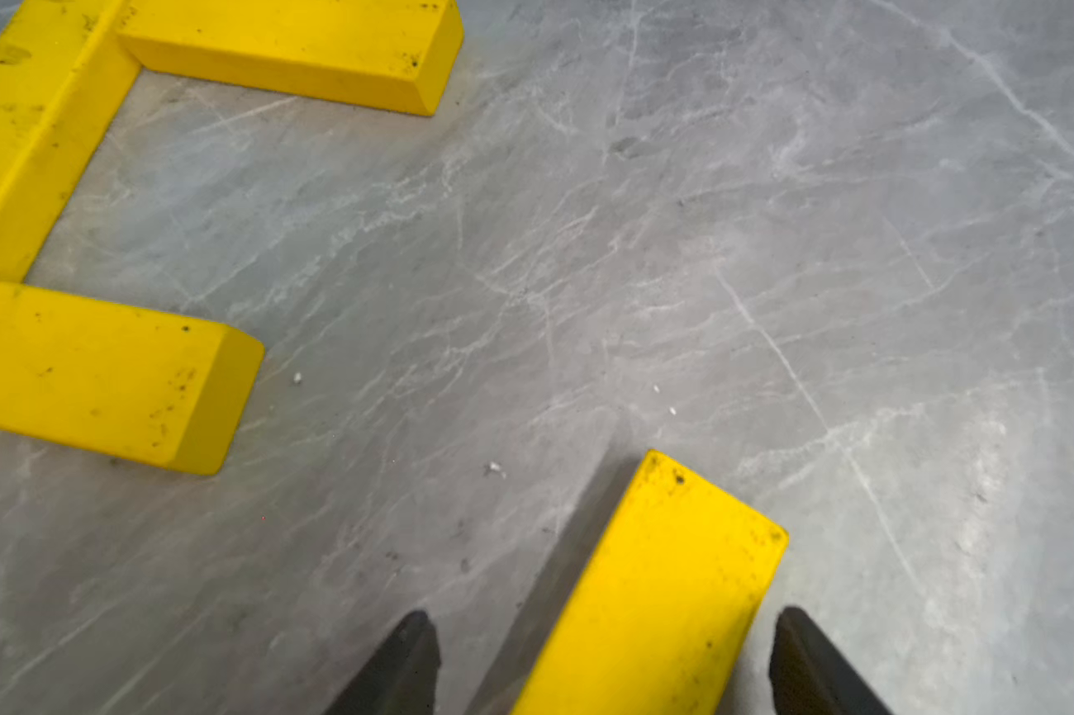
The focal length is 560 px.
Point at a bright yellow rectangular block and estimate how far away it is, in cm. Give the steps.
Position in the image: (130, 383)
Edge pixels: (27, 434), (59, 292)
Size in pixels = sqrt((59 - 27)^2 + (434 - 292)^2) = 146 px
True size ≈ 3.0 cm
Depth = focal length * true size / size in pixels = 560 * 3.0 / 146 = 11.5 cm
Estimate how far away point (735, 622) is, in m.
0.097
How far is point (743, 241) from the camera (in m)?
0.138
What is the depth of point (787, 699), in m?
0.090
